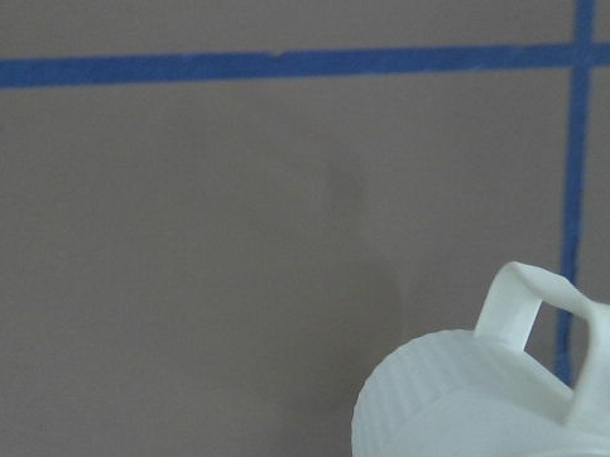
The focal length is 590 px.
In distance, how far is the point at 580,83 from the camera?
0.833ft

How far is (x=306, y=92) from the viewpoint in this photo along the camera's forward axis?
23.6cm

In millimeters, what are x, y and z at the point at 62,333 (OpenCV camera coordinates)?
(-96, 42, 235)

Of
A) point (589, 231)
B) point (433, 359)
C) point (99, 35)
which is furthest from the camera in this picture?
point (589, 231)

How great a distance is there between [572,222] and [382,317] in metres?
0.098

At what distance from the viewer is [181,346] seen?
24.3 centimetres

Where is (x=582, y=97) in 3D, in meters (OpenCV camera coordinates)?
(0.122, -0.058, 0.255)

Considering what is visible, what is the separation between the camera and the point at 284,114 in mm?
236

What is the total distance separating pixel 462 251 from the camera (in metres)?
0.258

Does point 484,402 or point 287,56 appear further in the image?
point 287,56

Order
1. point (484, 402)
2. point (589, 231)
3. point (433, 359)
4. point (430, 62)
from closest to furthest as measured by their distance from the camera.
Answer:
point (484, 402) → point (433, 359) → point (430, 62) → point (589, 231)

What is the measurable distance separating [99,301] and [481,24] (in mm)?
192

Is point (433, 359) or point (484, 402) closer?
point (484, 402)

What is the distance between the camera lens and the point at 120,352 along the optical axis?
0.787 ft

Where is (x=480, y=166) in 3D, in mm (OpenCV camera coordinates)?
(76, -27, 253)

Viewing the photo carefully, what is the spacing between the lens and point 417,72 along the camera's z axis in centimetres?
24.2

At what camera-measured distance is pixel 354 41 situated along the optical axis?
0.773ft

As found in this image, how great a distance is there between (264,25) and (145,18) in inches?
1.72

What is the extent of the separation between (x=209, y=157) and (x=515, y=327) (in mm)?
134

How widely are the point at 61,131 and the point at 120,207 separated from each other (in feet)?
0.113

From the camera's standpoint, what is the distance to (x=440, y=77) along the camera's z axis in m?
0.244

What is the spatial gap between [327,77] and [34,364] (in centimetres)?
16.2

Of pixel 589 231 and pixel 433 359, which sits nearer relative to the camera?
pixel 433 359
